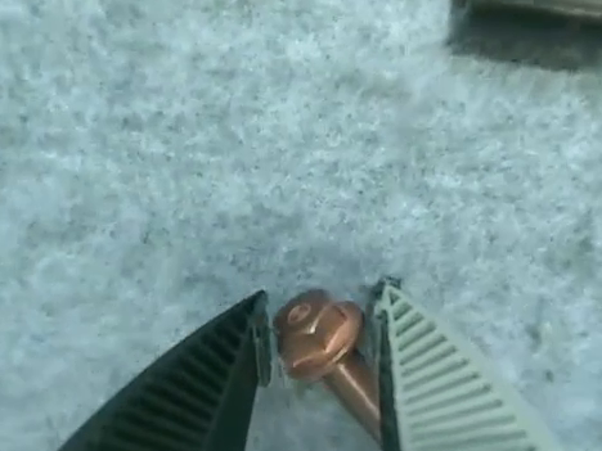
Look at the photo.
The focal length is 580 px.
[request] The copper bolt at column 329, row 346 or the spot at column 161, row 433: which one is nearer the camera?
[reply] spot at column 161, row 433
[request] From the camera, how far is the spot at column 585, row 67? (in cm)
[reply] 11.2
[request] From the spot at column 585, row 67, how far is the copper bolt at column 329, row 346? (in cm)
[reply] 7.3
